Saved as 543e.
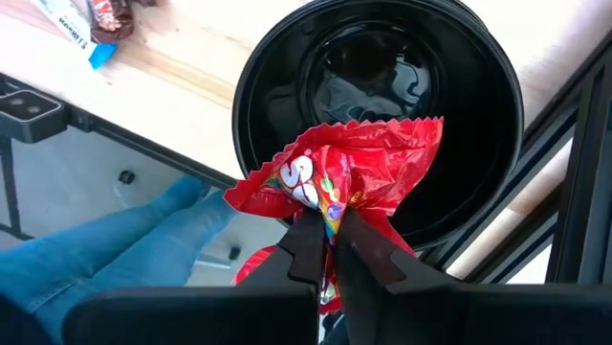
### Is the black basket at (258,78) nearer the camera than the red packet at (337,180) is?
no

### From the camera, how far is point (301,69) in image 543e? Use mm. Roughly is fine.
roughly 241 millimetres

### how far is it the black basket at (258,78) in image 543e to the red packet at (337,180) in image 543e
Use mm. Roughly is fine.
roughly 92 millimetres

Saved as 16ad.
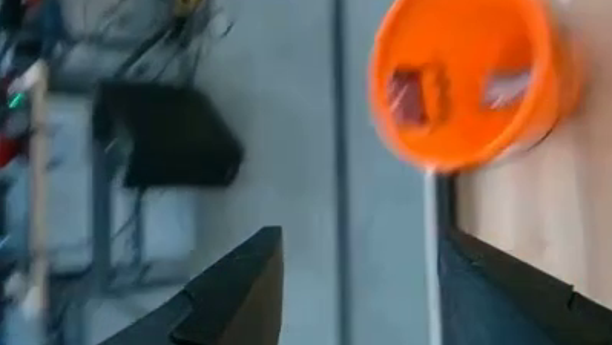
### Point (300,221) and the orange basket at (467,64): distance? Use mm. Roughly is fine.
roughly 1683 millimetres

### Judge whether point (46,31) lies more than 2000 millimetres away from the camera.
yes

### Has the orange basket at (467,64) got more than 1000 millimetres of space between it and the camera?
no

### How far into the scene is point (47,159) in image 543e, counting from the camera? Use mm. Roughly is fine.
roughly 1596 millimetres

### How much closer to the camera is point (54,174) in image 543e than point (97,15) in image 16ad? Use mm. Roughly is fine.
1931 millimetres

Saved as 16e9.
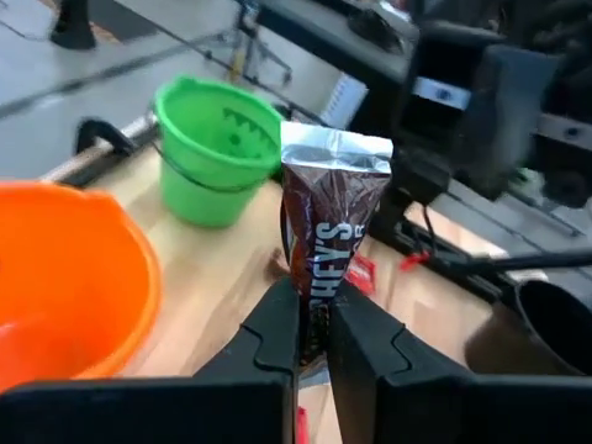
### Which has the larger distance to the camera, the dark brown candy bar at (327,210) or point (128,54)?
point (128,54)

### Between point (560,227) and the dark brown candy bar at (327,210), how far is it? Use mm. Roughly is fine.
roughly 3687 millimetres

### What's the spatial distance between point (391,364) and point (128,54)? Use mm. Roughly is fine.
roughly 2790 millimetres

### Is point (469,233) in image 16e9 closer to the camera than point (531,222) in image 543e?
no

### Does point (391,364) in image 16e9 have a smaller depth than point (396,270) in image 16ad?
yes

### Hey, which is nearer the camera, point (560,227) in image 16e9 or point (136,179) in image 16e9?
point (136,179) in image 16e9

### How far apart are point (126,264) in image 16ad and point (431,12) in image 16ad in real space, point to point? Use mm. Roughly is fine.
roughly 2860 millimetres

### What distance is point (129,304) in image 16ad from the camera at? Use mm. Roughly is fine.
roughly 3623 millimetres

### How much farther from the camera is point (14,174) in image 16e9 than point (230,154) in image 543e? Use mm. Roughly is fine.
1133 millimetres

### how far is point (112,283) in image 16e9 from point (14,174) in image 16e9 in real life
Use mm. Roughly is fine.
roughly 1494 millimetres

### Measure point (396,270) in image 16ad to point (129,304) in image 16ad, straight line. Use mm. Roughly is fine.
roughly 2563 millimetres

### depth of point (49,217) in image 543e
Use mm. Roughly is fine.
roughly 1830 millimetres

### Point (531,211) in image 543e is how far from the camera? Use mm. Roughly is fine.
roughly 282 millimetres

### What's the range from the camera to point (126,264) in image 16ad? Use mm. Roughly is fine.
roughly 2957 millimetres

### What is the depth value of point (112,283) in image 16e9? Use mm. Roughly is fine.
roughly 309 millimetres

